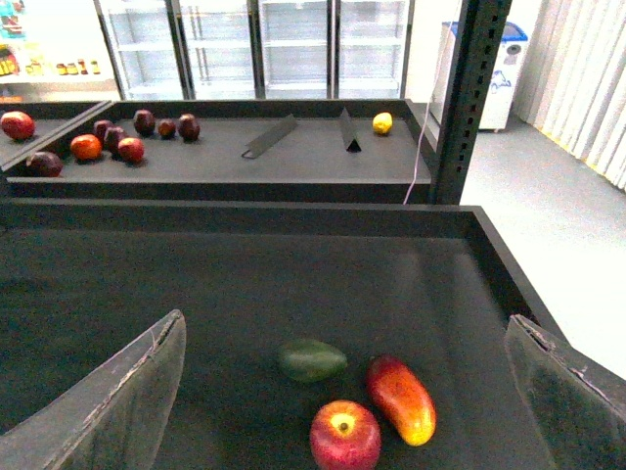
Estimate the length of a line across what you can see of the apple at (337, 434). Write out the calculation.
Real size ≈ 7.7 cm
Endpoints: (310, 434), (380, 434)
Apparent size = 380 − 310 = 70 px
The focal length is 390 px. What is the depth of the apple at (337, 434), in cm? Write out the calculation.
Depth = focal length × real size / apparent size = 390 × 7.7 / 70 = 42.9 cm
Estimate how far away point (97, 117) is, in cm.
142.8
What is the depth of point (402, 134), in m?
1.367
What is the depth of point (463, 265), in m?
0.772
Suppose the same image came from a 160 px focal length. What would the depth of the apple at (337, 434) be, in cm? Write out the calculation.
Depth = focal length × real size / apparent size = 160 × 7.7 / 70 = 17.6 cm
